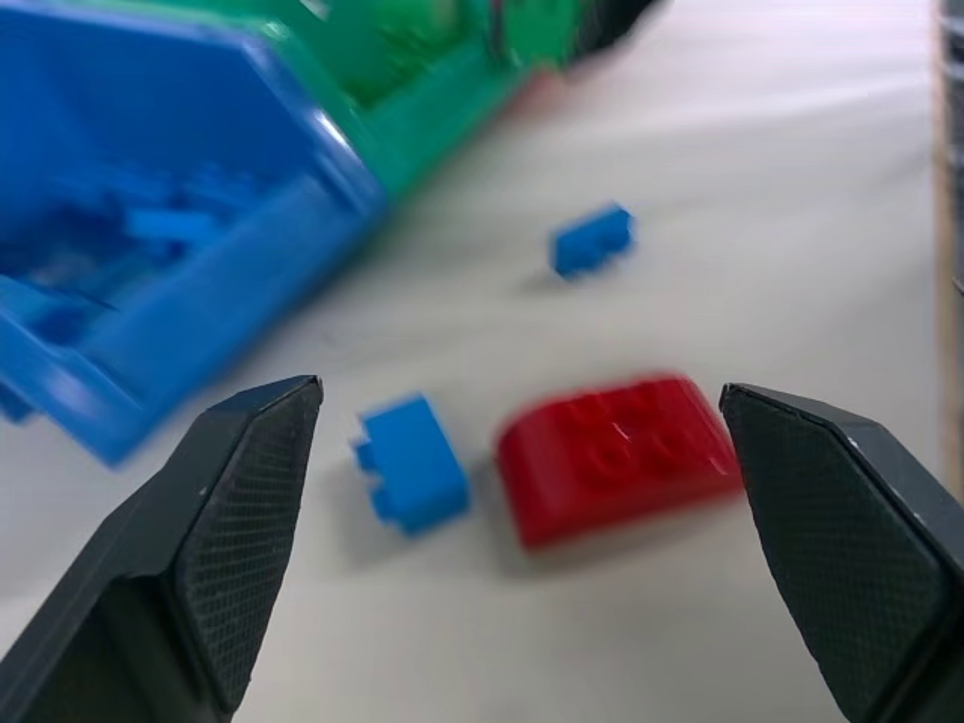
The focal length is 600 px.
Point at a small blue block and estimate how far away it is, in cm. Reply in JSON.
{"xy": [424, 490], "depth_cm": 14.7}
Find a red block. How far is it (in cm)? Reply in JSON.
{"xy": [604, 458], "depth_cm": 14.3}
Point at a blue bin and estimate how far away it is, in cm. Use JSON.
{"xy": [183, 195], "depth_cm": 22.4}
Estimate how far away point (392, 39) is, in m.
0.26
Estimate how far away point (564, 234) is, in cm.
21.3
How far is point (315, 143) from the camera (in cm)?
19.5
